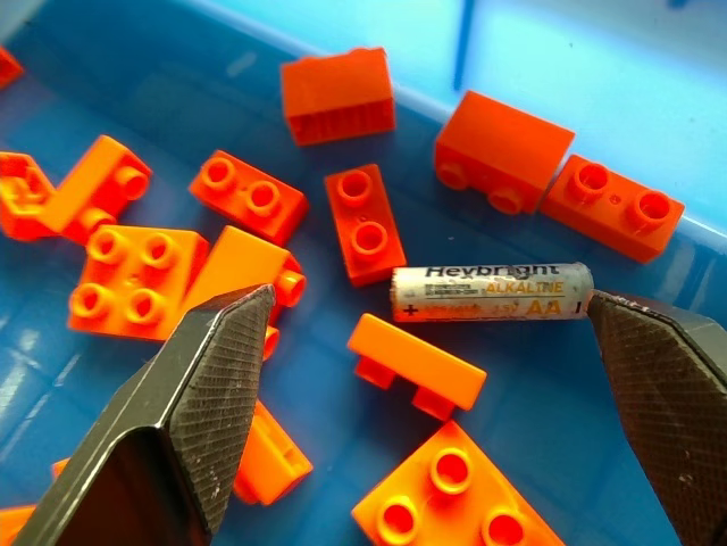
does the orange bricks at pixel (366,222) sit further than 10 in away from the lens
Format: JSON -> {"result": false}
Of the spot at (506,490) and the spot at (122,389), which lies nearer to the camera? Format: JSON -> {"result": "spot at (122,389)"}
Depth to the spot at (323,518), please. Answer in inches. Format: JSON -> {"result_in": 4.5}
